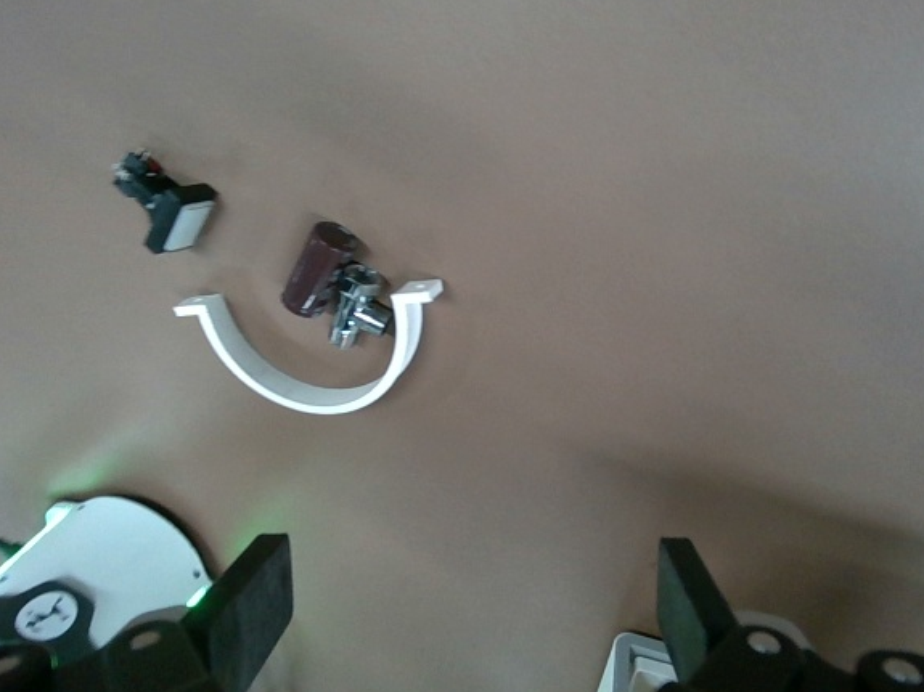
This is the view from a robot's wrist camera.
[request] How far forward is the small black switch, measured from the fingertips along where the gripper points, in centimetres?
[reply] 24.6 cm.
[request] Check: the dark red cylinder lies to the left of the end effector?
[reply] Yep.
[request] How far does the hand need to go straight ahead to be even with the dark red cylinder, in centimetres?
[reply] 24.0 cm.
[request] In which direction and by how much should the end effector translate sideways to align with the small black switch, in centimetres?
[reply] 21.3 cm to the left.
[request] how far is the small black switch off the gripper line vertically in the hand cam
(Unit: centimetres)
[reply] 12.3 cm up.
